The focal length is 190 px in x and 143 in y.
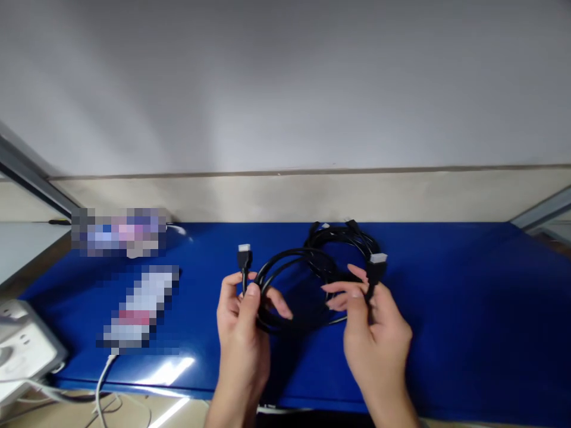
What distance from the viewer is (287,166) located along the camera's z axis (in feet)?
1.257

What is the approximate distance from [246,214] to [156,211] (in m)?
0.225

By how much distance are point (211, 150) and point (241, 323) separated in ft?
1.164

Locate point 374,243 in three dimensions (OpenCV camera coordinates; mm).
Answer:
(166, 74, 395)

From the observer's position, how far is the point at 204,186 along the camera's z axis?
40.2 centimetres

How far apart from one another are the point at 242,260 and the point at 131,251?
0.330m

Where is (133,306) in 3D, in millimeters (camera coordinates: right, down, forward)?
(-286, 232, 305)

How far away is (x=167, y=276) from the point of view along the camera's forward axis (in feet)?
1.117

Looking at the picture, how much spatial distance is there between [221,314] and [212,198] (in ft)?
1.067

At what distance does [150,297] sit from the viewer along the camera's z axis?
320 millimetres

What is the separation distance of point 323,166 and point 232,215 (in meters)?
0.267

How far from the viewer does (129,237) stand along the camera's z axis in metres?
0.368

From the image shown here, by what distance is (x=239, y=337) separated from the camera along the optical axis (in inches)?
7.11

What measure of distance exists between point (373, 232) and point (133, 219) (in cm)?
58.8

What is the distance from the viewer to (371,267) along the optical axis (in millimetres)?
234

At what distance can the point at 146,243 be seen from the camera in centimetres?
39.6

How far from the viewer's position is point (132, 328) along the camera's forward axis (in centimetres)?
24.6

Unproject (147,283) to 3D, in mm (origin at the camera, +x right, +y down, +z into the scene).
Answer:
(-267, 180, 319)
